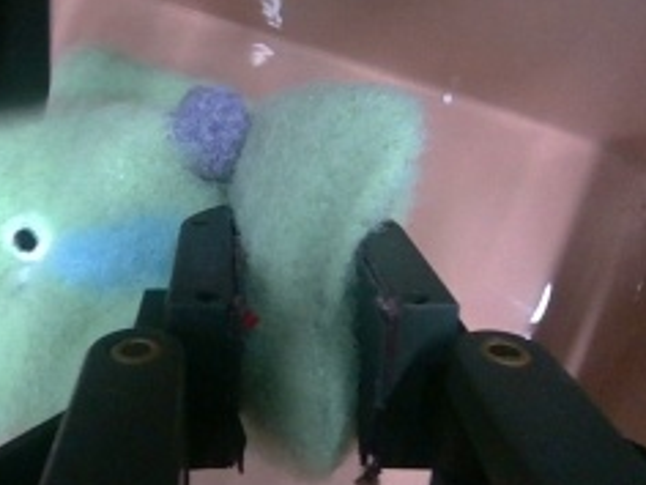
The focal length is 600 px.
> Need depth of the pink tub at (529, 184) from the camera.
13.9 centimetres
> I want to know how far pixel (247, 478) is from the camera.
13.9 centimetres
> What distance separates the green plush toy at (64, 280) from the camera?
9.4 centimetres
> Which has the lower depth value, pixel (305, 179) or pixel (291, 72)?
Pixel (305, 179)
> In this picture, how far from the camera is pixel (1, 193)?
9.3 centimetres
